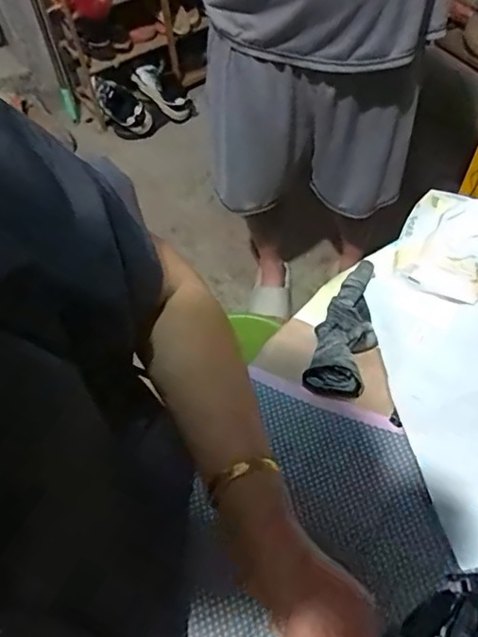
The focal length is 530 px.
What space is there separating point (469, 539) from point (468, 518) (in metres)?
0.016

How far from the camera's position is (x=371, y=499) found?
0.496 meters

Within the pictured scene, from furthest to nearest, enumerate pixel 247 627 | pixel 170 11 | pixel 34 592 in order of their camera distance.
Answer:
pixel 170 11 → pixel 247 627 → pixel 34 592

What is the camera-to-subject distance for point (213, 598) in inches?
18.07

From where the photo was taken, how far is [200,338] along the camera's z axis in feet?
1.409

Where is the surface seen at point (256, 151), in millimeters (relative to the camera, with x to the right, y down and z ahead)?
(36, -341, 1044)

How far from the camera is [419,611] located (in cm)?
44.4

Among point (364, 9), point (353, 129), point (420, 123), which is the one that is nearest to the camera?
point (364, 9)

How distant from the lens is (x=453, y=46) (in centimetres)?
232.5

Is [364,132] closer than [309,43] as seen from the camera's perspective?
No

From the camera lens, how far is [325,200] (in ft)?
3.796

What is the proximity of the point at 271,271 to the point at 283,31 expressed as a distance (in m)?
0.781

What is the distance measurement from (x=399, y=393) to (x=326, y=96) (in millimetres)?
560

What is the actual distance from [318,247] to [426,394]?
1177mm

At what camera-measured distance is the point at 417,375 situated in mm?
522

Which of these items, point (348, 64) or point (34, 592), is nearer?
point (34, 592)

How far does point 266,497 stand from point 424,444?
0.183m

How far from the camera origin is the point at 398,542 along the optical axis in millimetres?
474

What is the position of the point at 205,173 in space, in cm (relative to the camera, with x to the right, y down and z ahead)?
(-12.7, -55.7, 198.3)

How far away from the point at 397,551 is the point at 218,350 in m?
0.236

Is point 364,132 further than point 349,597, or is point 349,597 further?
point 364,132

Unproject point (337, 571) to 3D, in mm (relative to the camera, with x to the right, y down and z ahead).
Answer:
(65, 162, 358)

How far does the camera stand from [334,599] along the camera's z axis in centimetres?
34.8
